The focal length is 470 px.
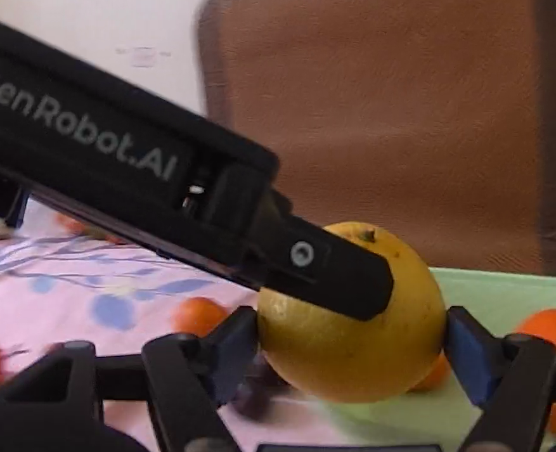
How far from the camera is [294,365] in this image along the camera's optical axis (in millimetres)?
126

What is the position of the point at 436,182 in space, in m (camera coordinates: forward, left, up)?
(0.426, -0.148, 0.040)

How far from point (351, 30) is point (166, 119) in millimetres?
407

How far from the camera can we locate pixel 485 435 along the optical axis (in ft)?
0.193

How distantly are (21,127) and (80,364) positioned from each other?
44mm

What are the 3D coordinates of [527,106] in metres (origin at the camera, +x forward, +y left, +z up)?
(0.371, -0.221, 0.107)

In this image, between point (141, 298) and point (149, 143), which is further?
point (141, 298)

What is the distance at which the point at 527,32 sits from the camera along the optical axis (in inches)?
13.94

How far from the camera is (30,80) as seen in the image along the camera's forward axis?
0.194 ft

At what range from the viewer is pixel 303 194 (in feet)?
1.606

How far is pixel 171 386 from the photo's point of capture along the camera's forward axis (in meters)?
0.076

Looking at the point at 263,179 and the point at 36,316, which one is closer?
the point at 263,179

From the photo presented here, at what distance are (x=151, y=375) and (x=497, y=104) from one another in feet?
1.306

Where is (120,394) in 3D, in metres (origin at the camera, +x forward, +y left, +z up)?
(0.090, 0.033, -0.035)

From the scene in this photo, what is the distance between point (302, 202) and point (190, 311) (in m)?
0.225

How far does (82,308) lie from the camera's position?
36.1cm

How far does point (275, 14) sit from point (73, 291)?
333 millimetres

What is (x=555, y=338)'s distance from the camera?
0.614ft

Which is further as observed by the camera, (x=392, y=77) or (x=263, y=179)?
(x=392, y=77)

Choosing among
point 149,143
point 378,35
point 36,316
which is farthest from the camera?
point 378,35

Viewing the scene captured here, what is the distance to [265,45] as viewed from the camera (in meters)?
0.470

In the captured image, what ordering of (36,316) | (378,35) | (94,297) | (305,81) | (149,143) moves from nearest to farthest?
(149,143)
(36,316)
(94,297)
(378,35)
(305,81)

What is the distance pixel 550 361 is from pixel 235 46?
473 millimetres
